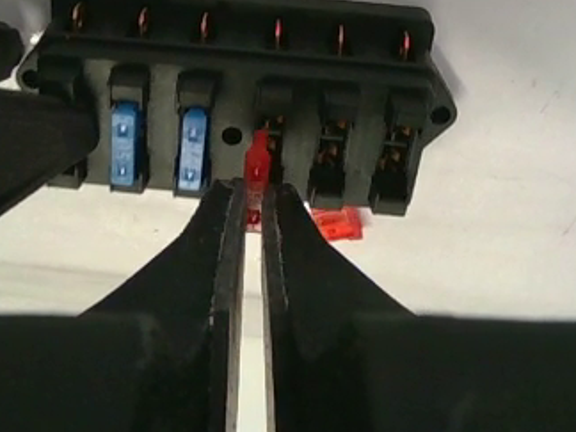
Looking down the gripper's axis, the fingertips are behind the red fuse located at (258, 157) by 15 millimetres.
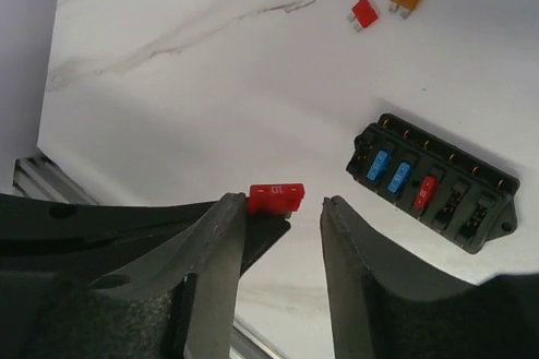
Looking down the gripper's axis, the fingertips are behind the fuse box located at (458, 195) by 55 millimetres.
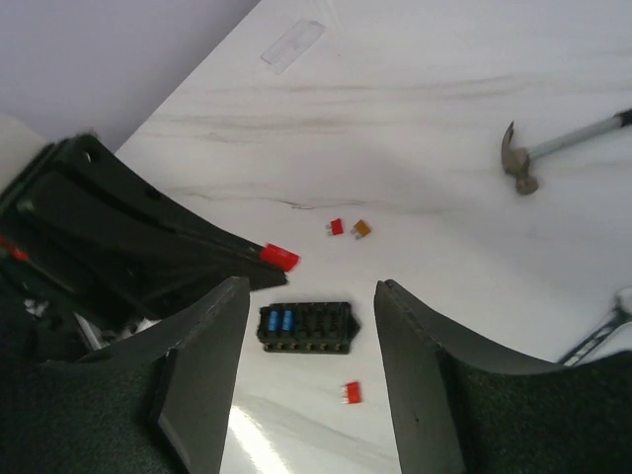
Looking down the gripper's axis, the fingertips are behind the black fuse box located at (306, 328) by 97 millimetres.
